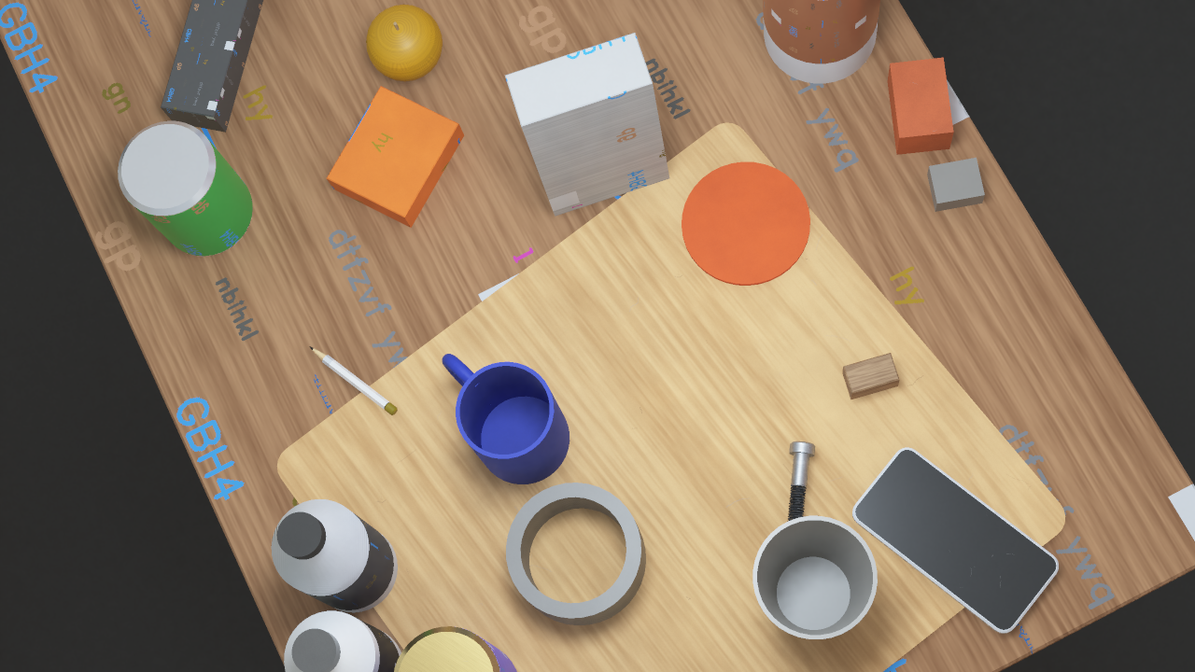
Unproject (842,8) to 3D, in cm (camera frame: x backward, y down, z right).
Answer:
(-137.2, -23.2, 17.4)

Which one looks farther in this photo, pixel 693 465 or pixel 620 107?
pixel 693 465

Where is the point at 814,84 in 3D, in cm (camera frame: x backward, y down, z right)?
(-150.3, -19.6, 16.9)

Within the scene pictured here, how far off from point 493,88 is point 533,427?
27.9 cm

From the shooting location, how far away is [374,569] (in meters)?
1.363

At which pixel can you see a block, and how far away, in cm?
[870, 376], 141.4 cm

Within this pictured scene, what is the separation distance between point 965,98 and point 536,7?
98.3cm

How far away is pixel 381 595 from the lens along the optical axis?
141.5 centimetres

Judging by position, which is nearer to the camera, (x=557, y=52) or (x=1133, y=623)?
(x=557, y=52)

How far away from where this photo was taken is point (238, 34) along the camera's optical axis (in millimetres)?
1525

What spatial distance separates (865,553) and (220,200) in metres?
0.543

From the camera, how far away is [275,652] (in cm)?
229.4

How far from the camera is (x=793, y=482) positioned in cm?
141.0

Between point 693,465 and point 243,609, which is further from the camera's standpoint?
point 243,609

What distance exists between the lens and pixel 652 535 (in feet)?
4.670

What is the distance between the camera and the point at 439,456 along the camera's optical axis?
145.4 centimetres

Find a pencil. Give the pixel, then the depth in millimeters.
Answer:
(356, 382), 1468 millimeters

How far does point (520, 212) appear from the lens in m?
1.500

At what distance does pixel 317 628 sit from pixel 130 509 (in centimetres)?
111.7
